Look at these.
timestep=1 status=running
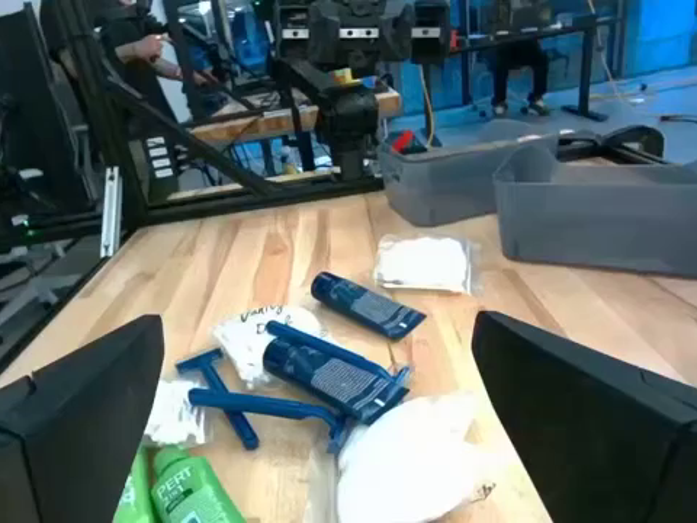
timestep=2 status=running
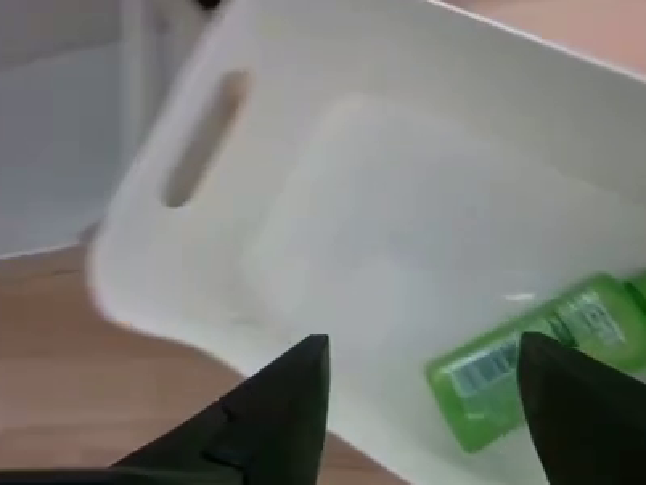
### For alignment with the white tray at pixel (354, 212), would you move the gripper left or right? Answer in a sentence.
To line up with the white tray at pixel (354, 212), the gripper must shift left.

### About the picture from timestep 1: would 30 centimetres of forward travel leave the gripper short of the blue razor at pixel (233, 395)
no

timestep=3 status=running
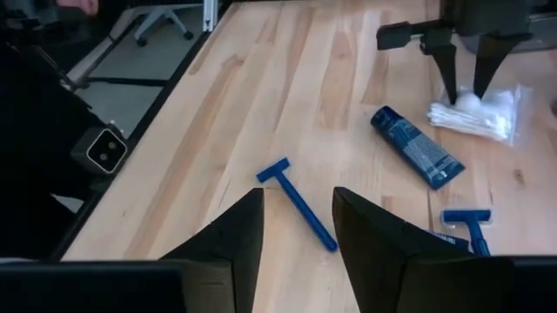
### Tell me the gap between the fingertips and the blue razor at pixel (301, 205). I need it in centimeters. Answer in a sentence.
The distance from the fingertips to the blue razor at pixel (301, 205) is 17.6 centimetres.

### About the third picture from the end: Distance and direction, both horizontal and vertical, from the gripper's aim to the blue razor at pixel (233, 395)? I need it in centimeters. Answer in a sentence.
Aligning the claw with the blue razor at pixel (233, 395) in the tool frame takes 4.6 centimetres to the left and 14.5 centimetres down.

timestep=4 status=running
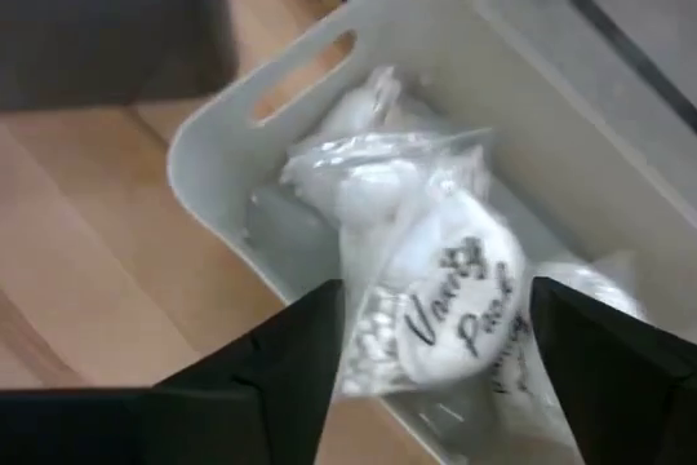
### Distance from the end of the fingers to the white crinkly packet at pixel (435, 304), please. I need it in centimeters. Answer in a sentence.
From the end effector fingertips to the white crinkly packet at pixel (435, 304) it is 4.5 centimetres.

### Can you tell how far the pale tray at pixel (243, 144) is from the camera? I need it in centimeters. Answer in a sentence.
Looking through the camera, the pale tray at pixel (243, 144) is about 16.9 centimetres away.

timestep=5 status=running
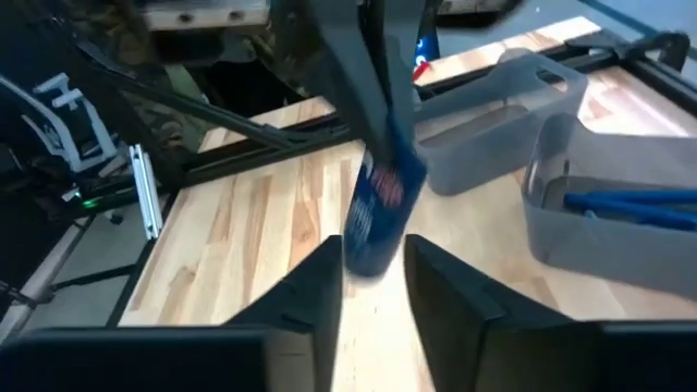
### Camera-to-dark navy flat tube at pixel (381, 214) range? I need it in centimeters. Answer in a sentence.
In camera coordinates, the dark navy flat tube at pixel (381, 214) has a depth of 14.6 centimetres.

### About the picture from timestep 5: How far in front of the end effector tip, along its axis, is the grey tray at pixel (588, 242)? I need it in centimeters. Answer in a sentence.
The forward offset of the grey tray at pixel (588, 242) from the gripper's fingertips along the approach axis is 15.2 centimetres.

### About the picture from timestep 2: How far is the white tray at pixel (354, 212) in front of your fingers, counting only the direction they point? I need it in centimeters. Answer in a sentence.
The approach-axis offset between the TCP and the white tray at pixel (354, 212) is 14.2 centimetres.

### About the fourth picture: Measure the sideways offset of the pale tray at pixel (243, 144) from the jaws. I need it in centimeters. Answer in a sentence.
Centering the tool tip on the pale tray at pixel (243, 144) calls for a sideways translation of 7.6 centimetres to the left.

